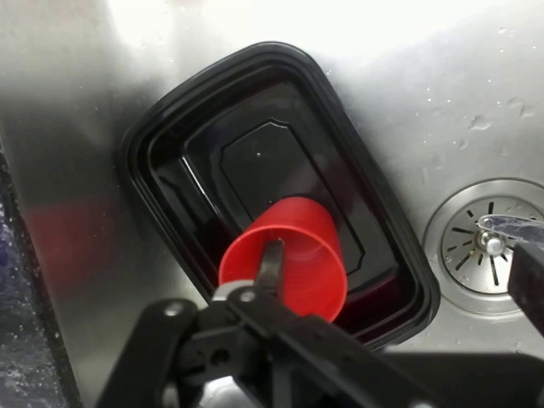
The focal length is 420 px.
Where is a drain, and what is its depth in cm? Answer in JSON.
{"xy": [468, 253], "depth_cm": 32.0}
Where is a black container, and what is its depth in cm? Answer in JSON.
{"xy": [244, 142], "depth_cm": 30.1}
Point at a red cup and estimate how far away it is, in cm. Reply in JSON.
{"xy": [297, 221], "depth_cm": 23.4}
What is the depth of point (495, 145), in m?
0.29
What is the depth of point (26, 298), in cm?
21.7
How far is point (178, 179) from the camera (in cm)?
30.0
